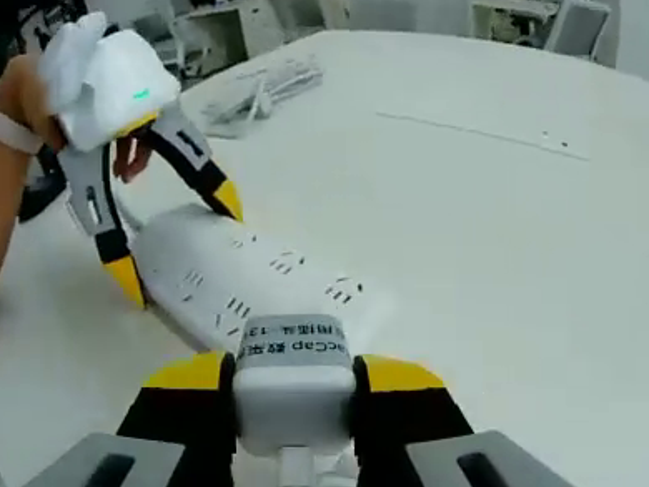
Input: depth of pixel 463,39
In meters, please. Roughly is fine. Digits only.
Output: 0.79
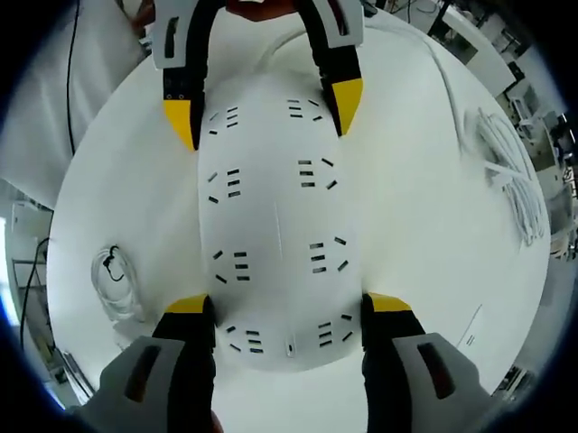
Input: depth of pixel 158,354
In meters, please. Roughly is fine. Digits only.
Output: 0.04
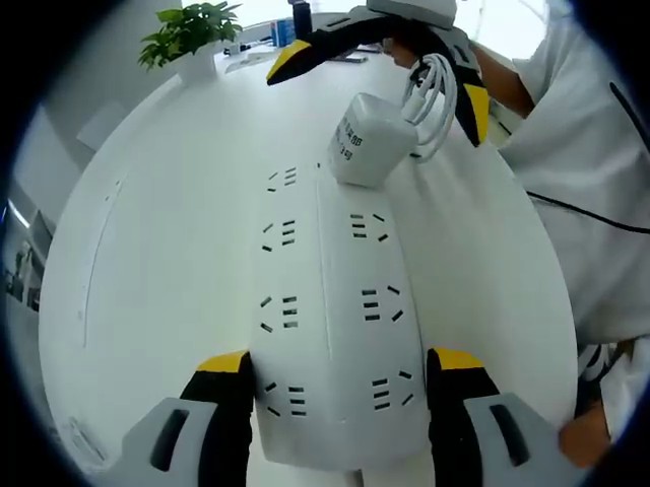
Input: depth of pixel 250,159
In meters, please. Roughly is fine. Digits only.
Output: 0.19
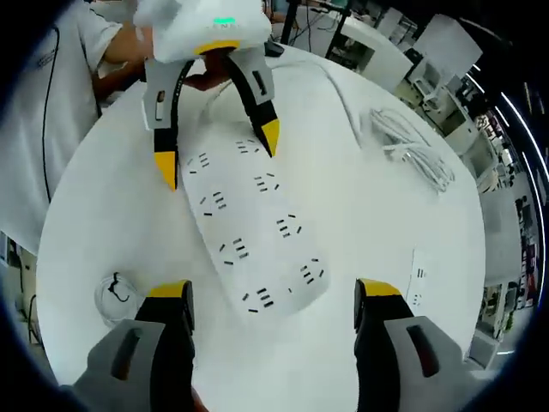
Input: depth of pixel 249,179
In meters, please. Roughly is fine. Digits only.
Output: 0.16
